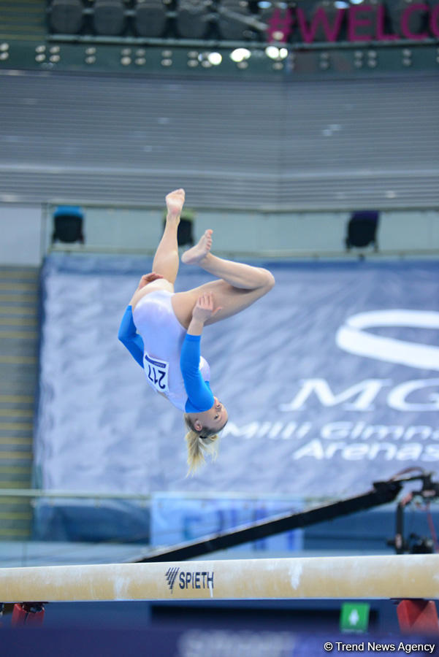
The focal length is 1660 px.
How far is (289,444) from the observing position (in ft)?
60.2

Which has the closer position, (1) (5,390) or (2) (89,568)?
(2) (89,568)

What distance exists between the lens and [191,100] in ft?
84.6

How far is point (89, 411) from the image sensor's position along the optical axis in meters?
18.8

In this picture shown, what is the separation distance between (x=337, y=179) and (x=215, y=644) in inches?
819

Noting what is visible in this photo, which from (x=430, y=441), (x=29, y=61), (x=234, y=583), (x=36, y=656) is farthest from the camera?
(x=29, y=61)

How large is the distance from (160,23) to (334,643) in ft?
76.5

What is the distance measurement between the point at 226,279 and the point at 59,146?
17.2 metres

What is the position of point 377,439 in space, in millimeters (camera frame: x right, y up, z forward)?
(1736, -1218, 18312)

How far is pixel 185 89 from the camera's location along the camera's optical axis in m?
25.9

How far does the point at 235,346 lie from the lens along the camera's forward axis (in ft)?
63.3

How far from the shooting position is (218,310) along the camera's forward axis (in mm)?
8391

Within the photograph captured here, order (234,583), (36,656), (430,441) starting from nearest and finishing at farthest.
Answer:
1. (36,656)
2. (234,583)
3. (430,441)

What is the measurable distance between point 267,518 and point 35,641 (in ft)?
41.8

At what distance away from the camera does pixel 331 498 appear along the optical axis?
56.1ft

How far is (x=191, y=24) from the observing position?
26.7 meters

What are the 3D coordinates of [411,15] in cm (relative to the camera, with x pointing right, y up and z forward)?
(304, 495, 2633)

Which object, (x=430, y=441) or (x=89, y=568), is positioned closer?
(x=89, y=568)

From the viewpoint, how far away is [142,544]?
1708 centimetres

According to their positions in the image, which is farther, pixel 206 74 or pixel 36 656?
pixel 206 74

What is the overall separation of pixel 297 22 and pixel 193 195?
439 centimetres

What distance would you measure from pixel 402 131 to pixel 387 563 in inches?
742

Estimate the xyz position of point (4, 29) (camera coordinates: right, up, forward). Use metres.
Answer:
(-3.50, 4.87, 27.11)
